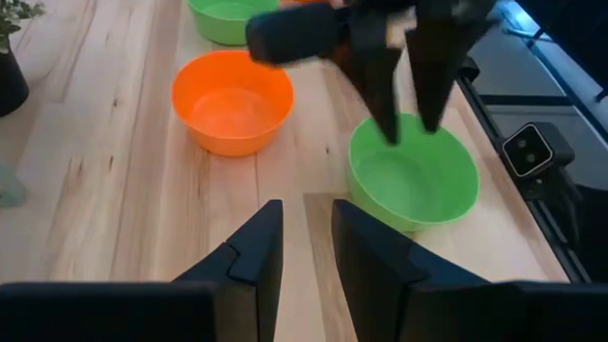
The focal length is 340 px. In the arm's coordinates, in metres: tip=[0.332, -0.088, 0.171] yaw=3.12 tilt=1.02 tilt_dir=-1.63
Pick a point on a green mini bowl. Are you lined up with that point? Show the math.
Green mini bowl: at (413, 177)
Going straight down, the gripper lands at: (279, 333)
Offset right in the picture ≈ 0.139 m
Offset up in the picture ≈ 0.147 m
Picture right, in the arm's axes = (cos(yaw), sin(yaw)) = (cos(3.12), sin(3.12)) = (-1.000, 0.022)
Picture up, in the arm's axes = (-sin(yaw), cos(yaw)) = (-0.022, -1.000)
Move = offset right × picture right + offset up × picture up = 0.139 × (-1.000, 0.022) + 0.147 × (-0.022, -1.000) = (-0.142, -0.144) m
New position = tip + move = (0.332, -0.088) + (-0.142, -0.144) = (0.190, -0.232) m
Length of the move = √((-0.142)² + (-0.144)²) = 0.202 m
Lined up (within 0.02 m)? 0.202 ≥ 0.02, so no
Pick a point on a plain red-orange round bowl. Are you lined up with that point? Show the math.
Plain red-orange round bowl: at (231, 94)
Going straight down, the gripper lands at: (279, 333)
Offset right in the picture ≈ -0.056 m
Offset up in the picture ≈ 0.240 m
Picture right, in the arm's axes = (cos(yaw), sin(yaw)) = (cos(3.12), sin(3.12)) = (-1.000, 0.022)
Picture up, in the arm's axes = (-sin(yaw), cos(yaw)) = (-0.022, -1.000)
Move = offset right × picture right + offset up × picture up = -0.056 × (-1.000, 0.022) + 0.240 × (-0.022, -1.000) = (0.051, -0.241) m
New position = tip + move = (0.332, -0.088) + (0.051, -0.241) = (0.383, -0.329) m
Length of the move = √(0.051² + (-0.241)²) = 0.246 m
Lined up (within 0.02 m)? 0.246 ≥ 0.02, so no
